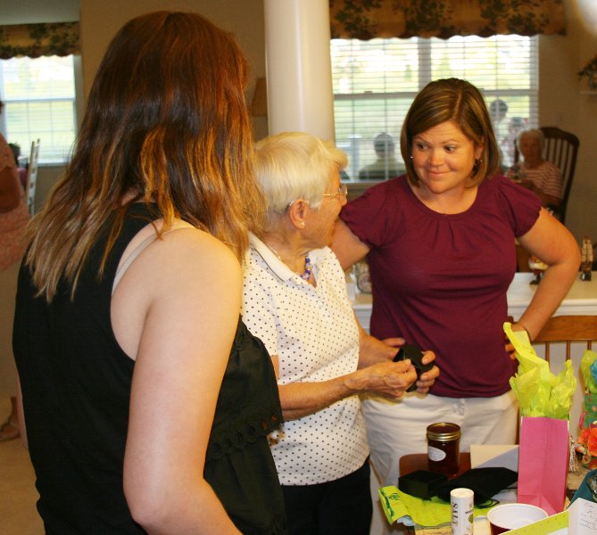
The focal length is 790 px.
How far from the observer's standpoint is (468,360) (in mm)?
2008

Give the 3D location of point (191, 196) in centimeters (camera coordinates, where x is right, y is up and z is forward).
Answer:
(-13, 9, 97)

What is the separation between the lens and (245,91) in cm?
106

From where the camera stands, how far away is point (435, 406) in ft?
6.64

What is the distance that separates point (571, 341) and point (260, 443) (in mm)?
1741

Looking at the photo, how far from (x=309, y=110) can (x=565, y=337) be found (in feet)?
3.26

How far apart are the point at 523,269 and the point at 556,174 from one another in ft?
8.00

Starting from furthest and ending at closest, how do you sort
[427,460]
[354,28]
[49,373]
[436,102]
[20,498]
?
[354,28]
[20,498]
[436,102]
[427,460]
[49,373]

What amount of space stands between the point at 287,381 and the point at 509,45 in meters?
6.63

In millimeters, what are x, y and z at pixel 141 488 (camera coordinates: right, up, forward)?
(-168, -236, 846)

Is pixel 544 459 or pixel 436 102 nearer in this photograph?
pixel 544 459

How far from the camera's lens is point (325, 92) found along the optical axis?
7.52ft

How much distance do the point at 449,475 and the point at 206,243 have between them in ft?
3.02

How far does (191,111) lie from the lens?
38.1 inches

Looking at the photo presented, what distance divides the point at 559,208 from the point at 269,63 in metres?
4.88

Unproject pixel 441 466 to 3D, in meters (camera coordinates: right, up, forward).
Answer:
(0.29, -0.40, 1.59)

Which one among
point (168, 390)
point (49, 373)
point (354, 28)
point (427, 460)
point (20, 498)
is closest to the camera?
point (168, 390)

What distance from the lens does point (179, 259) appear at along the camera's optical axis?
2.88ft

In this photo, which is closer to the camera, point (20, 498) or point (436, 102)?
point (436, 102)

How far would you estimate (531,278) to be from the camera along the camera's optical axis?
3.01m

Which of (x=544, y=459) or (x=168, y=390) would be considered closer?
(x=168, y=390)

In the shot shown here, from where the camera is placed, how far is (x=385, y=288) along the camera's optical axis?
204 centimetres

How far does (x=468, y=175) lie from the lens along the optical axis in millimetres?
2053
